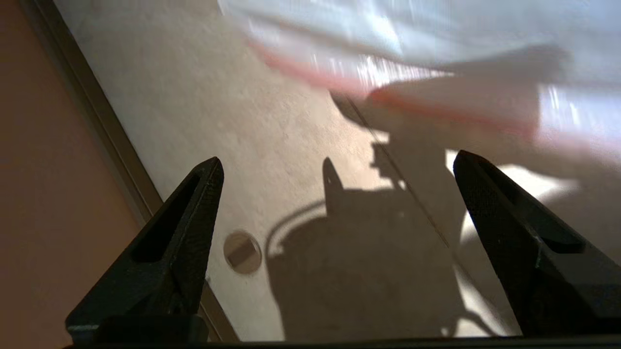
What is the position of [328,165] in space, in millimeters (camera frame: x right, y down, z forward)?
(20, -14, 332)

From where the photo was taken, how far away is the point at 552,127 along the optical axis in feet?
0.82

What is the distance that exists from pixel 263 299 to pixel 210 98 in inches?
10.01

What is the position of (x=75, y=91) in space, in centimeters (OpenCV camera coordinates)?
(-31.3, -11.7, 41.8)

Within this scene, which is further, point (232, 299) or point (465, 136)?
point (232, 299)

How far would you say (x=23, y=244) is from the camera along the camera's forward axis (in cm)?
30.5

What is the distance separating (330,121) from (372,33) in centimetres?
9.2

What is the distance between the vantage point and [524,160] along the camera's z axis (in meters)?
0.26

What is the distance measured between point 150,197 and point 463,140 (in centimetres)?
39.2

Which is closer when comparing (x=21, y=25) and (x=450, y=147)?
(x=450, y=147)

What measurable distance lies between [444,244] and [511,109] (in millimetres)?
131

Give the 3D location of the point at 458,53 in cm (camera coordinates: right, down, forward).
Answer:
(12.8, -10.8, 27.0)

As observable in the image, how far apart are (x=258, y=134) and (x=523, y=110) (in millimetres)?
258

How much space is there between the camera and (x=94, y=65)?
0.45 m

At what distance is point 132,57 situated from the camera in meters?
0.42

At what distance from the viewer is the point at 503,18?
0.25 meters

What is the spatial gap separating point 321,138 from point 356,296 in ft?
0.57

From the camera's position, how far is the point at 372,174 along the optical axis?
12.38 inches

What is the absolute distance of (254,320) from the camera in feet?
1.31

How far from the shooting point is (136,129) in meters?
0.44
